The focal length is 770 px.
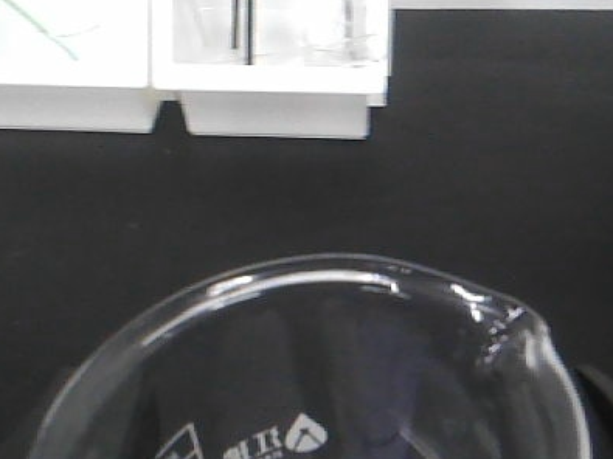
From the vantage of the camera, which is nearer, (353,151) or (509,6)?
(353,151)

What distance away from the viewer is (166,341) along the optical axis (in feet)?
0.37

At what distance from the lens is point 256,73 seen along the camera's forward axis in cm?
50.2

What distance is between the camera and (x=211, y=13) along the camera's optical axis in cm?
63.5

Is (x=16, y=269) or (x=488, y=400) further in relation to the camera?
(x=16, y=269)

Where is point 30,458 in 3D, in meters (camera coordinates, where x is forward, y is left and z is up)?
(0.093, 0.033, -0.027)

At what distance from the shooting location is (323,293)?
12.2 centimetres

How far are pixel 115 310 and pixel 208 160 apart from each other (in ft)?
0.48

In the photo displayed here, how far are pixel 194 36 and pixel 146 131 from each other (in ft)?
0.28

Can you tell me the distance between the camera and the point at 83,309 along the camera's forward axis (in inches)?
17.30

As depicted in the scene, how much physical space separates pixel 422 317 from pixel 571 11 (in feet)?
2.15

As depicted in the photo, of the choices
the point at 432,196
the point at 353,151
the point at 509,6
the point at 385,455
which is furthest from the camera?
the point at 509,6

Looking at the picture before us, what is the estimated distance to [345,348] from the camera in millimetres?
124

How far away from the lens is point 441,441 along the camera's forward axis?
11.9 centimetres

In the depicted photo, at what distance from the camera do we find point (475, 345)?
0.11m

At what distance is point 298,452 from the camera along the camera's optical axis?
0.13m

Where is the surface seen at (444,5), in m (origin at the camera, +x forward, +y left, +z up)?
(0.706, -0.128, 0.208)

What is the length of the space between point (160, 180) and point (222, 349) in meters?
0.42

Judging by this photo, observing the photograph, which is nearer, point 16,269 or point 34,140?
point 16,269

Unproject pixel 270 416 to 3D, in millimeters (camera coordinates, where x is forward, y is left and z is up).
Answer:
(126, 6, -31)

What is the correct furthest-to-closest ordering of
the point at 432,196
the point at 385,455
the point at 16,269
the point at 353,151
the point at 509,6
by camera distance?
the point at 509,6
the point at 353,151
the point at 432,196
the point at 16,269
the point at 385,455

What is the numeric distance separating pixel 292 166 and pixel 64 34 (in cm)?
20.7

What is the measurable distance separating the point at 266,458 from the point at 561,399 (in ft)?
0.17
